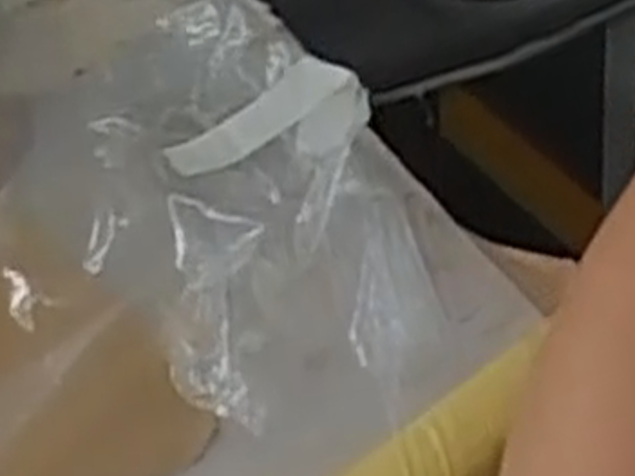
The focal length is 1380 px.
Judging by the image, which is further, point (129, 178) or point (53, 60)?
point (53, 60)

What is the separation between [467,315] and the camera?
439 millimetres

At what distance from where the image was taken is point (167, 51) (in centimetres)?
50.9

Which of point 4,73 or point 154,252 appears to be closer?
point 154,252

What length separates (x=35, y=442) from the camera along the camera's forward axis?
39.0 cm

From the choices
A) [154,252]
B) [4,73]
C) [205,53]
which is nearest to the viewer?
[154,252]

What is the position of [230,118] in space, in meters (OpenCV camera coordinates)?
(-0.030, -0.041, 0.473)

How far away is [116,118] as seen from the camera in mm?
481

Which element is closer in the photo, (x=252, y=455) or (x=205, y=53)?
(x=252, y=455)

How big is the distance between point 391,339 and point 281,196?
0.06 metres

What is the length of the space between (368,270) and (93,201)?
0.313ft

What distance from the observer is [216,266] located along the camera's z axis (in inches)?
16.75

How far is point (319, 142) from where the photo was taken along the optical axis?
46.2cm

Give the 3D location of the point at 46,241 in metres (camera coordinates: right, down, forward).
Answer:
(-0.087, 0.001, 0.439)

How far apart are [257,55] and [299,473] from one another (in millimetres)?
164

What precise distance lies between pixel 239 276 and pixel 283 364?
3.6cm

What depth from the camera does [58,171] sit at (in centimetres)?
47.2

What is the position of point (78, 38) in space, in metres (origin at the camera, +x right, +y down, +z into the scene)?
(-0.108, -0.090, 0.616)

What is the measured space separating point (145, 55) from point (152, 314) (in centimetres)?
13.5

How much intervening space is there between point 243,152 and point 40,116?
0.364 feet

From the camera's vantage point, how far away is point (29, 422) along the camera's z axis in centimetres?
39.2

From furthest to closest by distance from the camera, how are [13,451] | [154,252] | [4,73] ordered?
1. [4,73]
2. [154,252]
3. [13,451]

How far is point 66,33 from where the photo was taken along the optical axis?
2.055ft
